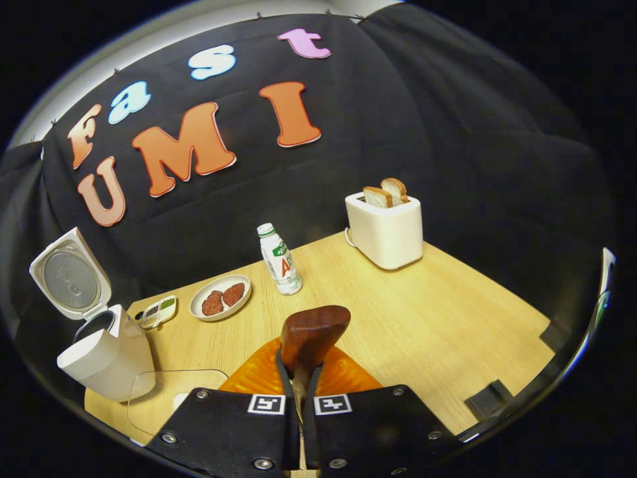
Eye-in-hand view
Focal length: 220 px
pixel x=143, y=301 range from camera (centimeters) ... 64.6
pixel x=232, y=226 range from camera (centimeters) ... 69.8
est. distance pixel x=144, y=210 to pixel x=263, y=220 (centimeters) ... 46.2
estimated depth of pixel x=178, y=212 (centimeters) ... 62.5
